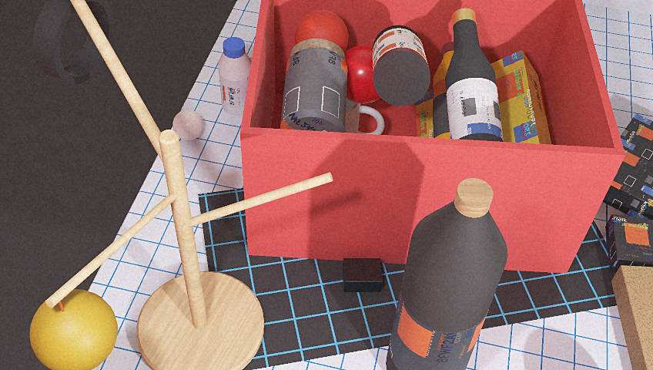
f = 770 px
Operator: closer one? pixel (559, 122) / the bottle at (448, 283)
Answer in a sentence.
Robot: The bottle at (448, 283) sits closer.
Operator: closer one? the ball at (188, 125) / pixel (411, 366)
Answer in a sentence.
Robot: Pixel (411, 366) sits closer.
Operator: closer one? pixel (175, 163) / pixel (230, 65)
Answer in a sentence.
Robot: Pixel (175, 163) sits closer.
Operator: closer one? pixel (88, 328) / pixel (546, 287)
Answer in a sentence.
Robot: Pixel (88, 328) sits closer.
